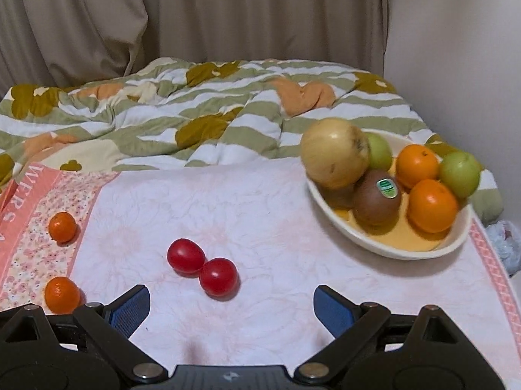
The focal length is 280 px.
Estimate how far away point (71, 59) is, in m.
1.028
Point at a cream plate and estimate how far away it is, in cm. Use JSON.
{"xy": [460, 229], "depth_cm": 21.7}
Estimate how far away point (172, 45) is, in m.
1.144
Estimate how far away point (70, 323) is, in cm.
8.0
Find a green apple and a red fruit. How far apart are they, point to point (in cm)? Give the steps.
Green apple: at (460, 169), depth ≈ 21.7 cm
Red fruit: at (186, 257), depth ≈ 24.3 cm
Offset in the image plane ≈ 29.0 cm
Depth offset = 24.3 - 21.7 = 2.6 cm
Straight-line distance = sqrt(offset in the image plane^2 + depth offset^2) = sqrt(29.0^2 + 2.6^2) = 29.1 cm
